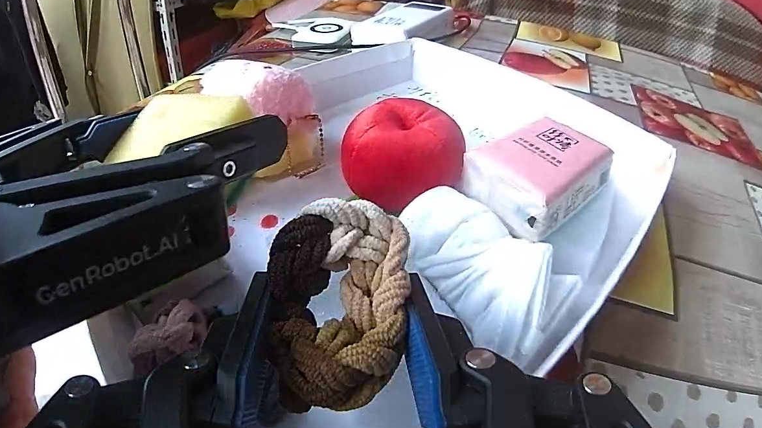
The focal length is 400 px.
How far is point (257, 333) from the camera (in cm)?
8.6
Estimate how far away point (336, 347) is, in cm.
9.4
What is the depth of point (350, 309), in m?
0.102
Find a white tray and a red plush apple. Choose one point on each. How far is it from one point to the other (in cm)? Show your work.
White tray: at (644, 188), depth ≈ 19.4 cm
Red plush apple: at (400, 153), depth ≈ 19.1 cm
Gap across the image ≈ 16.2 cm
Depth gap = 19.4 − 19.1 = 0.3 cm
Distance = √(gap across the image² + depth gap²) = √(16.2² + 0.3²) = 16.2 cm
